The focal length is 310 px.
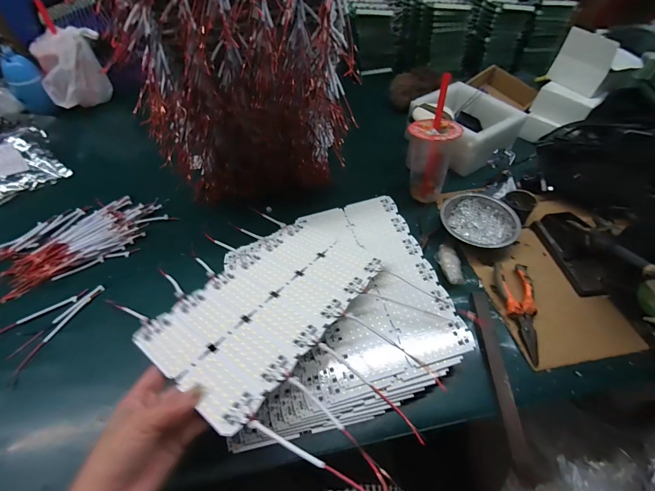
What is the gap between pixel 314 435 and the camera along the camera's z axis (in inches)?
14.36

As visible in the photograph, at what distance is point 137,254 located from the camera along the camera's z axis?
20.95 inches

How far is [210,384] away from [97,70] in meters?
0.89

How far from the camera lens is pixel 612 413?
0.51 m

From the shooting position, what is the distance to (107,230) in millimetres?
536

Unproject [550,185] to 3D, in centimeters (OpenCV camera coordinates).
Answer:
(42.4, -11.4, 59.0)

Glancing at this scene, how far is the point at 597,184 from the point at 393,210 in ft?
1.17

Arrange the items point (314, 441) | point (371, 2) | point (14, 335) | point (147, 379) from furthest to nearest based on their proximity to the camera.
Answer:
point (371, 2) > point (14, 335) > point (314, 441) > point (147, 379)

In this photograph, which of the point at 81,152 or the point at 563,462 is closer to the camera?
the point at 563,462

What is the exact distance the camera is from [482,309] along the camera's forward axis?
46.3cm

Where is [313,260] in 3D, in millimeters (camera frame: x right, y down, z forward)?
(-21, 22, 467)

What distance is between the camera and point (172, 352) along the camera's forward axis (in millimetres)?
353

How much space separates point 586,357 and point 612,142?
382mm

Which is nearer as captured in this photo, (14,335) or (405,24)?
(14,335)

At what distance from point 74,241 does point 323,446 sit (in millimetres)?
512

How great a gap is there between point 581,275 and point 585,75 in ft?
1.48

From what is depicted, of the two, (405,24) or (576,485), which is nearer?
(576,485)

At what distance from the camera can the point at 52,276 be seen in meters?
0.49

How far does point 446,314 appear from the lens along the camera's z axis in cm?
41.8

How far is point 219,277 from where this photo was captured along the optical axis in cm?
44.3

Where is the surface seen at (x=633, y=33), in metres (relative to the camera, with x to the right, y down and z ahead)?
(1.247, -0.864, 1.265)

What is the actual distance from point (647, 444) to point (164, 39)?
3.093 ft

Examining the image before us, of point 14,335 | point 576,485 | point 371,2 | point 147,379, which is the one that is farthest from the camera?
point 371,2
